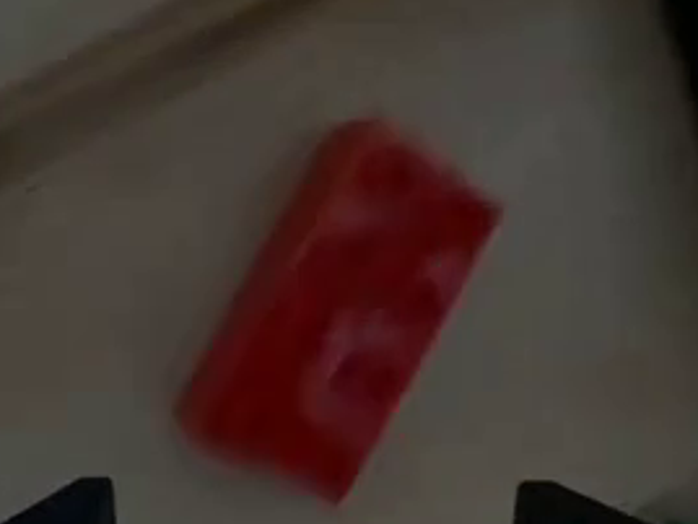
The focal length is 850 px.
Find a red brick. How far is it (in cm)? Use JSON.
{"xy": [338, 330], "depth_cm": 15.1}
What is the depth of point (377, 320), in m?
0.152
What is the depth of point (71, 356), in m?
0.157
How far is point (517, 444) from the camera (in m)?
0.189
